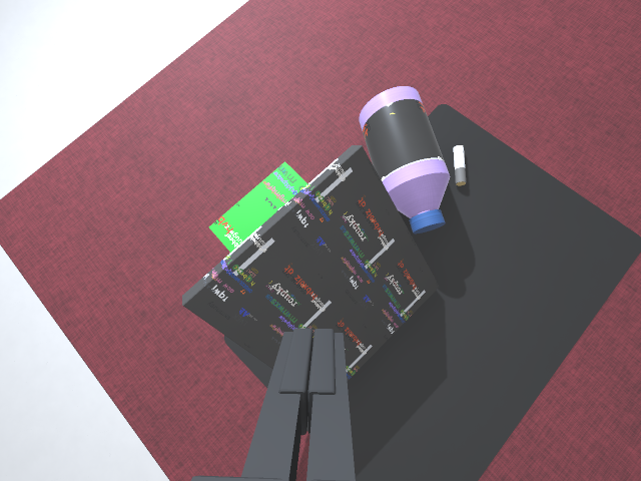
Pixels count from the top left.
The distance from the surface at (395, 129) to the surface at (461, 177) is 98 mm.
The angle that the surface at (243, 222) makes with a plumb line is 90 deg.
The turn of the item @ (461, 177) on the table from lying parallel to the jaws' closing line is 88 deg.
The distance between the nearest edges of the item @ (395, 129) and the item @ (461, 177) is 28 mm.
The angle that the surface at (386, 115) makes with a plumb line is 61 deg.
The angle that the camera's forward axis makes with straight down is 13 deg.
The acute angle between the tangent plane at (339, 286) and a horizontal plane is 42 deg.
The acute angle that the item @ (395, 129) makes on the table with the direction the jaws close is 76 deg.
